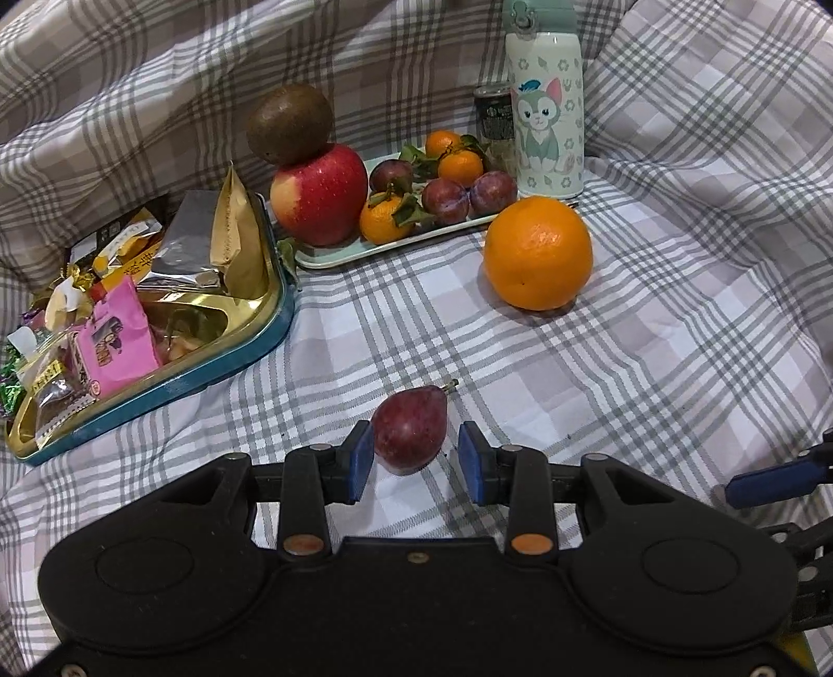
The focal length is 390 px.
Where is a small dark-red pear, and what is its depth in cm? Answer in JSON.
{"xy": [409, 435], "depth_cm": 17.4}
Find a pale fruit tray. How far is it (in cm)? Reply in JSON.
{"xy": [338, 258], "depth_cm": 28.4}
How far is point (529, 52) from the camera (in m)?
0.232
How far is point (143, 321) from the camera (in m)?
0.213
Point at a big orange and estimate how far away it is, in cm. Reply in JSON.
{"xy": [539, 252], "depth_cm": 20.3}
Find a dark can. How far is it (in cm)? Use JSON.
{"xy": [492, 120], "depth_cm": 32.5}
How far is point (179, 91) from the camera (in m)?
0.201
